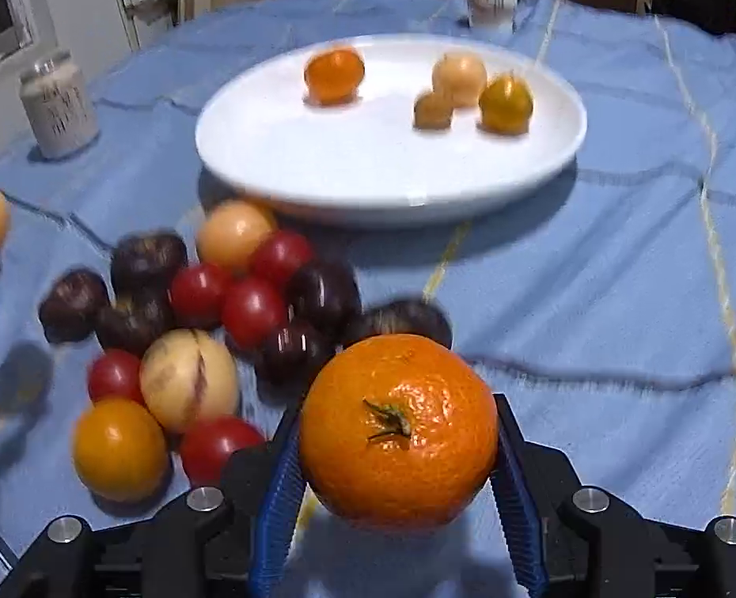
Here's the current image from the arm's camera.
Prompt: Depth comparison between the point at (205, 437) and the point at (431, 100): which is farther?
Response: the point at (431, 100)

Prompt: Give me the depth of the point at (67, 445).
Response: 18.0 cm

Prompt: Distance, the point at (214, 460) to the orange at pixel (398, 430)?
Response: 8.7 cm

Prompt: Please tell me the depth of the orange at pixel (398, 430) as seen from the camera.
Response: 9.2 cm

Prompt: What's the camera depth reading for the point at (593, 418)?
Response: 17.0 cm

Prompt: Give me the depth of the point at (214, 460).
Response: 15.1 cm

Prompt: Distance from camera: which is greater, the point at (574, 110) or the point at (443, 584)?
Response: the point at (574, 110)

